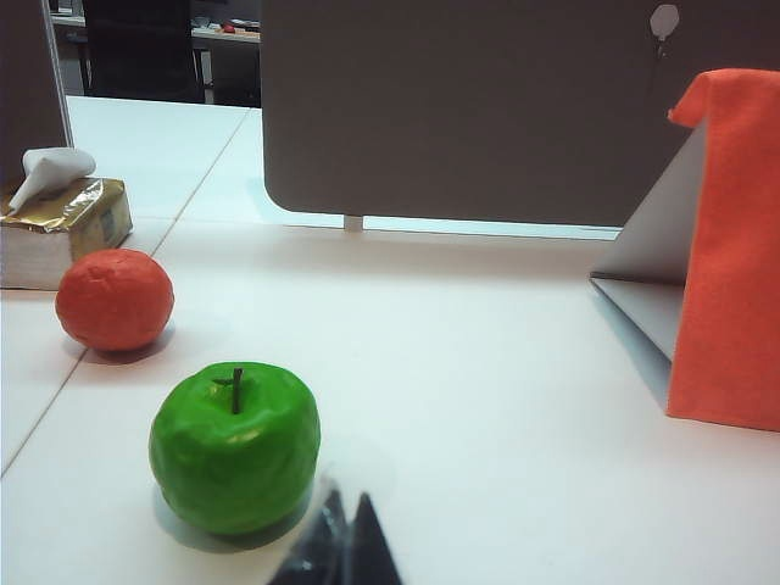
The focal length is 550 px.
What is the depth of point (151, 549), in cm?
26.2
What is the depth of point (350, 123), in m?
0.594
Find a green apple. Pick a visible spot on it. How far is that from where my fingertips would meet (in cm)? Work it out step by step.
Where the fingertips would meet: at (346, 515), depth ≈ 9.5 cm
Green apple: at (233, 447), depth ≈ 24.0 cm
Forward = object depth - fingertip depth = 24.0 - 9.5 = 14.5 cm
Right of the fingertips ≈ -6.3 cm
Down from the fingertips ≈ 2.9 cm
Distance = √(forward² + right² + down²) = √(14.5² + (-6.3)² + 2.9²) = 16.1 cm
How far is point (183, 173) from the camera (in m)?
0.786
